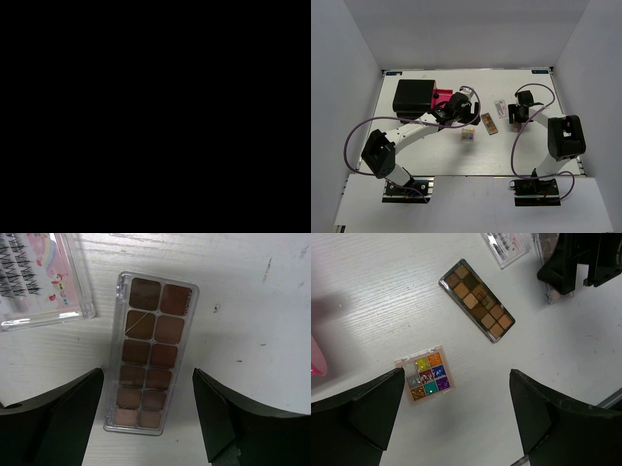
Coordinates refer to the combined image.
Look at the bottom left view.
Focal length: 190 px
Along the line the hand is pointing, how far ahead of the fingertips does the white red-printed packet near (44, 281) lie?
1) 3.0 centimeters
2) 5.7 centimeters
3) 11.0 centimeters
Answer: 1
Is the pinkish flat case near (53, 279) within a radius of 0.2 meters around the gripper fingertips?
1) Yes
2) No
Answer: 1
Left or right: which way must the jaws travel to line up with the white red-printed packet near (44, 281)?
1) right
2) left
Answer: 2
